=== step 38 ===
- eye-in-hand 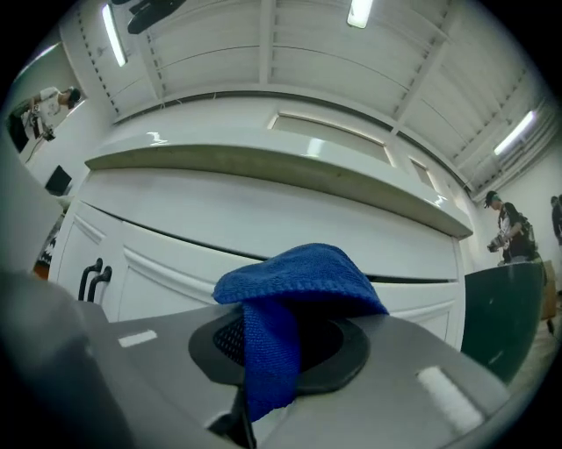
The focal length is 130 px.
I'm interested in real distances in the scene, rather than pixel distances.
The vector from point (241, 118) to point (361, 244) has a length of 154.3cm.
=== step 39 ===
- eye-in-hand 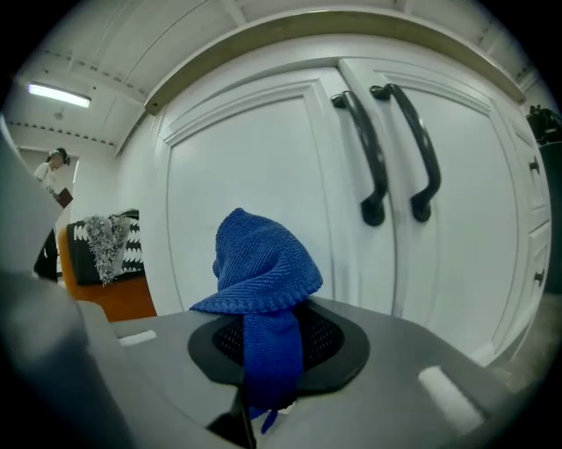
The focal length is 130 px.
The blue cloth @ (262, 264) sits 7.5cm from the camera.
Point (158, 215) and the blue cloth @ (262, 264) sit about 17.9cm from each other.
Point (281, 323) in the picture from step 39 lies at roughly 7.1cm from the camera.
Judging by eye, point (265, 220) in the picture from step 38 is 13.4cm from the camera.
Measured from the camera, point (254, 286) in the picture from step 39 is 7.0cm away.
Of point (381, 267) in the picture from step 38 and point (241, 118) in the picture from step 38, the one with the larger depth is point (241, 118) in the picture from step 38.
